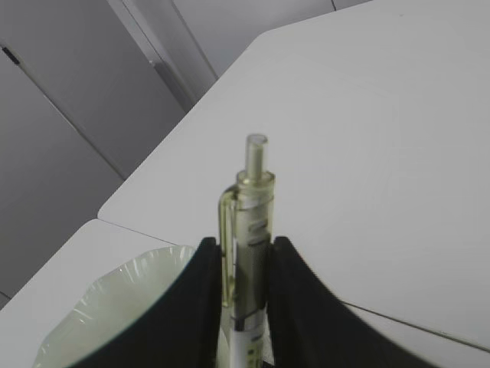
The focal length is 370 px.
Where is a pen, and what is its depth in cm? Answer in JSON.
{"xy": [246, 203], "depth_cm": 10.0}
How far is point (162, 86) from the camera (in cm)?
130.4
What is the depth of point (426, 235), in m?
0.32
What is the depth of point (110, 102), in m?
1.14
